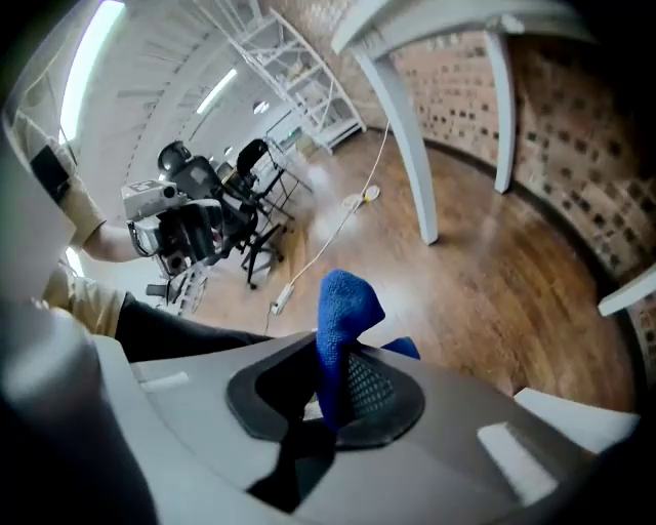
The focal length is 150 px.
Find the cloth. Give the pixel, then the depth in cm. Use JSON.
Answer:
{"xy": [338, 317], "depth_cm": 9.0}

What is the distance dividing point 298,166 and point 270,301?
96.94 inches

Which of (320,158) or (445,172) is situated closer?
(445,172)

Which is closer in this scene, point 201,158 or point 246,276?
point 201,158

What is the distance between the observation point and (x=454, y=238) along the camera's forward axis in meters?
0.586

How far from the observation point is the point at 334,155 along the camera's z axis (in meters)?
1.891

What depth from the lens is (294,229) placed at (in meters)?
1.441

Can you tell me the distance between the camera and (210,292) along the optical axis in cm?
214.2

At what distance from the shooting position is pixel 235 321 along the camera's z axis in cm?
127.9

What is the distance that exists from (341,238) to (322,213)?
40.1cm

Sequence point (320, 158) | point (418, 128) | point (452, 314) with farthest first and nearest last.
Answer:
point (320, 158)
point (452, 314)
point (418, 128)

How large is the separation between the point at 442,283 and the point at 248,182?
9.676 feet

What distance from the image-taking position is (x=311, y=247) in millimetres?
1154

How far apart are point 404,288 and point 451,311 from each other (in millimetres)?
213

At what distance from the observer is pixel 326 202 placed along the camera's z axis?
1.355 meters

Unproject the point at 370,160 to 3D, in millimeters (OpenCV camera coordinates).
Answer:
(407, -911, 1310)

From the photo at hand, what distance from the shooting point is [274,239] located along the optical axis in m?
1.591

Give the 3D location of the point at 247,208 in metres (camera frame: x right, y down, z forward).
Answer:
(-0.644, -0.384, 1.141)
